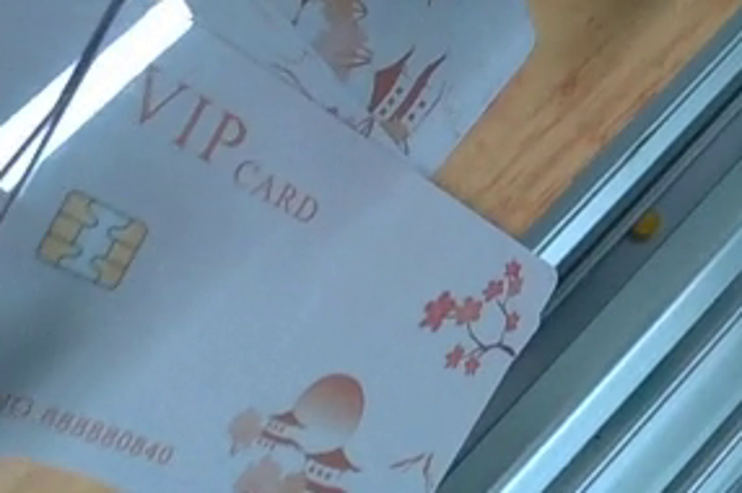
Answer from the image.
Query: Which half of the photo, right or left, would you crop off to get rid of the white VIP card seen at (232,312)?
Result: left
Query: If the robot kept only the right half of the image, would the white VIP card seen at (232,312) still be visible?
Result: no
